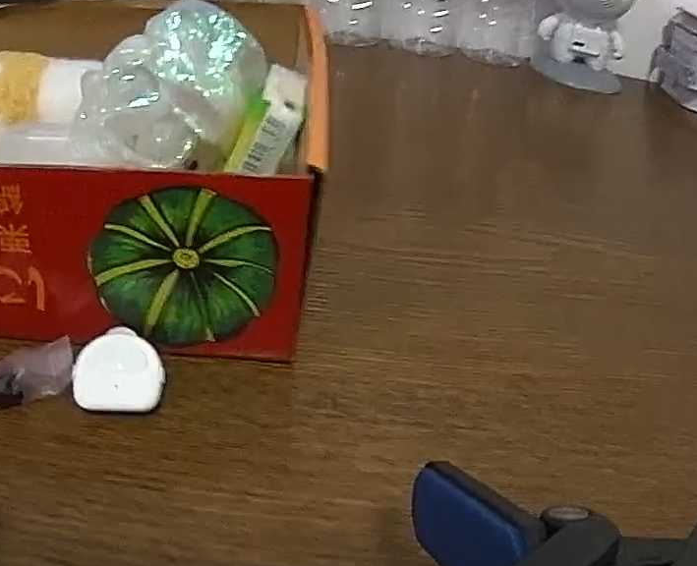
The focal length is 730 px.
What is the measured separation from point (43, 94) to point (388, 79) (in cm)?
28.4

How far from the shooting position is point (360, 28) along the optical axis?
59.7 centimetres

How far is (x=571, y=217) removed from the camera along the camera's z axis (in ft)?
1.221

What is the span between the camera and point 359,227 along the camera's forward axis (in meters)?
0.335

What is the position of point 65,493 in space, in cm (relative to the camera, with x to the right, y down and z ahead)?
(-7.8, 6.0, 18.9)

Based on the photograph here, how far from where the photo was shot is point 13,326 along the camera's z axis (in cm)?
23.4

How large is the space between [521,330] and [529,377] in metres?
0.027

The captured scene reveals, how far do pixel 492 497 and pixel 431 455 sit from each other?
4.13 inches

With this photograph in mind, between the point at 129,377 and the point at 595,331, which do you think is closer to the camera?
the point at 129,377

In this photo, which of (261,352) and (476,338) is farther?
(476,338)

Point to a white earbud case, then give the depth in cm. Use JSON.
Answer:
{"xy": [119, 372], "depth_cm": 21.6}

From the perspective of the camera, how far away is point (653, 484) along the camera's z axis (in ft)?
0.728

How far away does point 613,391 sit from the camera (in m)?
0.259

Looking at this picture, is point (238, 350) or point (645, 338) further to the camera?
point (645, 338)

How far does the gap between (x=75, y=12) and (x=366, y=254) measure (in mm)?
228

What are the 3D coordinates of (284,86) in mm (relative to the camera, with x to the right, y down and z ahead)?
(-24, -78, 284)

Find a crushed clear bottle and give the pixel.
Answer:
(173, 87)

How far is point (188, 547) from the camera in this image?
18.2 cm

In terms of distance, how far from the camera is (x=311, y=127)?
0.236m
